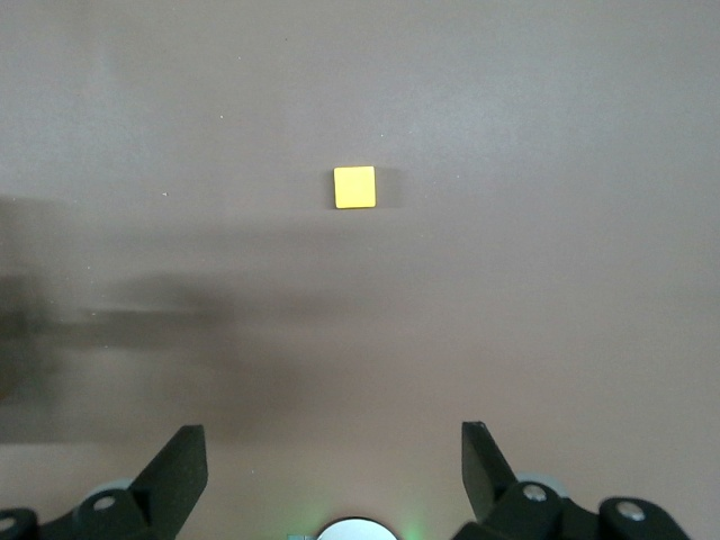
fingertip-to-block at (x=354, y=187) lateral offset (mm; count right as positive) ... 5
TCP to the block at (x=354, y=187) along tool axis (mm) ... 408
Image vertical correction to aim the fingers at the block at (x=354, y=187) ... up
